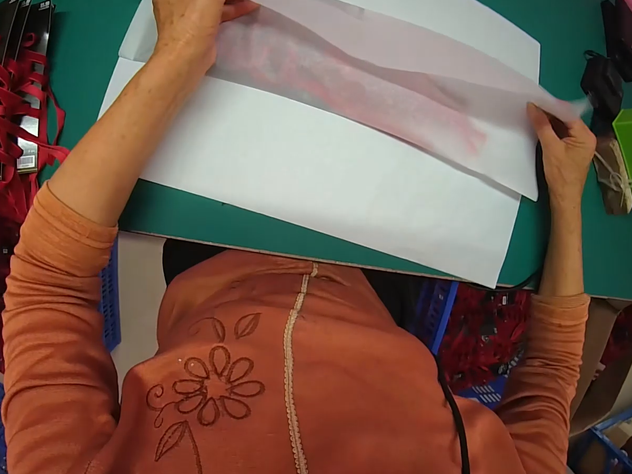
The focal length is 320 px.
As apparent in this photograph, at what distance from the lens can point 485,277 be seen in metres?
0.32

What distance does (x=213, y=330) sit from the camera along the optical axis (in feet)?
0.67

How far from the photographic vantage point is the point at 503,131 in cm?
29.2

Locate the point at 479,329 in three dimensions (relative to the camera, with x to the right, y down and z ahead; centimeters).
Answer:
(46.5, 25.6, 80.3)

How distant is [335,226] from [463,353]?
0.72 meters

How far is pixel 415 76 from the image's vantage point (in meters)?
0.27

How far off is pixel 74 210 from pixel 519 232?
42.2 cm

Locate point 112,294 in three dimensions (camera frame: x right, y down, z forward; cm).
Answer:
(-75.2, 21.5, 101.6)

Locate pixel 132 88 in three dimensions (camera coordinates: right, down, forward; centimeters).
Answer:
(-12.2, -10.3, 17.7)

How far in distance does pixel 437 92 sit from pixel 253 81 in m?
0.18

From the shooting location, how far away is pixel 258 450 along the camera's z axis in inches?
5.55

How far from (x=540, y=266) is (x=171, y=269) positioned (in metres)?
0.54

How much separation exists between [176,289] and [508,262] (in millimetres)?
397

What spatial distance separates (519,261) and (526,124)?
0.15 meters

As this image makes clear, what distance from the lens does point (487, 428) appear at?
0.20m

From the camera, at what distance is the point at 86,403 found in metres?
0.14

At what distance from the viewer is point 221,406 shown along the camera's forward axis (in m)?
0.16

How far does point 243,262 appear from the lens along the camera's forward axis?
1.257ft
